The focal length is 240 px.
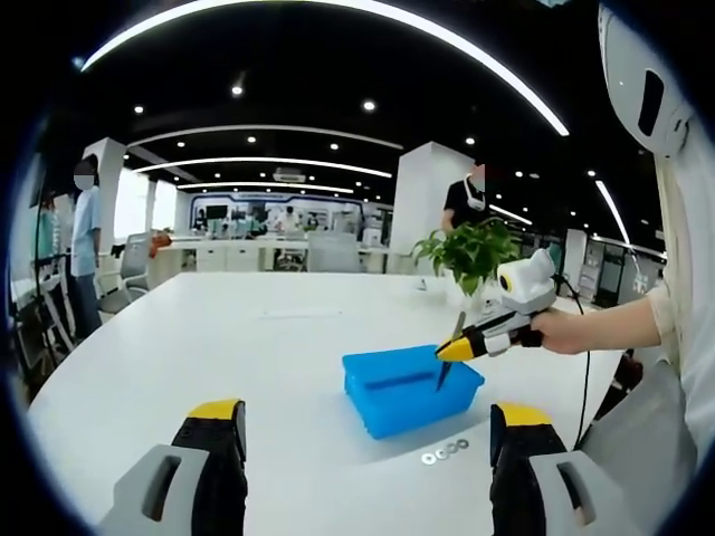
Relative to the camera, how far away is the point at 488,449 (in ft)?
0.686

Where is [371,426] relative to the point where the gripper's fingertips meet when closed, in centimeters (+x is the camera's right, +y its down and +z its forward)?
(-0.2, 9.0, 11.2)

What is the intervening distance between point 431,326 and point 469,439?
1.269 ft

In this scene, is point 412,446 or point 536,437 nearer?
point 536,437

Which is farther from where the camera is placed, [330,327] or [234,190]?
[234,190]

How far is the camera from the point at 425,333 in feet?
1.826

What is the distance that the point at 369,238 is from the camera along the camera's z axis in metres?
3.548

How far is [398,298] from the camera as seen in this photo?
0.840 metres

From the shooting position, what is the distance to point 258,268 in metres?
2.488

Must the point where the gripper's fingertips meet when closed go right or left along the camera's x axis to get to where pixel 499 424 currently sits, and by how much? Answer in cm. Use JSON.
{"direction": "right", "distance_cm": 5.3}

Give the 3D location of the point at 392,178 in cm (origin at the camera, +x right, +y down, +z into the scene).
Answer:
(49.7, -248.7, 480.6)

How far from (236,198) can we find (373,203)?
330.3cm

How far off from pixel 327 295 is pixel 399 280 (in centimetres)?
47.5

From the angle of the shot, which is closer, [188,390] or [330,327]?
[188,390]

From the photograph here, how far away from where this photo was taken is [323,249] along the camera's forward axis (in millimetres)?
1809

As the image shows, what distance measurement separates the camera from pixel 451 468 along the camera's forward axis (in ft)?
0.615

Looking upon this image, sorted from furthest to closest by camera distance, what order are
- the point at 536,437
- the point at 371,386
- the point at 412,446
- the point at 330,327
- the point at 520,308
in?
the point at 330,327 > the point at 371,386 > the point at 520,308 > the point at 412,446 > the point at 536,437

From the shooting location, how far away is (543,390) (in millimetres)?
317

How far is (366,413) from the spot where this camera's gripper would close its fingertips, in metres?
0.143

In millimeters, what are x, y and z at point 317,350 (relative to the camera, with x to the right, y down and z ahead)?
(-98, 113, 425)

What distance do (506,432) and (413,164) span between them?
3757mm

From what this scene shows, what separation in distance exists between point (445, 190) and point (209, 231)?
4.921m

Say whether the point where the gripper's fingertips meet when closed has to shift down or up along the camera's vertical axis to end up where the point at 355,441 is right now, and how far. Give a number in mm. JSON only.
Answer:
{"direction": "down", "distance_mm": 113}

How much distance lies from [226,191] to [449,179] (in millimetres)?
4999

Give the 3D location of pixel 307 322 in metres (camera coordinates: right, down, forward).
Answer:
(-0.149, 0.077, 0.546)

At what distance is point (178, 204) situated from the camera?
4379mm

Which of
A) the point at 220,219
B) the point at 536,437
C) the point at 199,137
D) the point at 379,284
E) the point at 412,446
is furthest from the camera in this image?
the point at 220,219
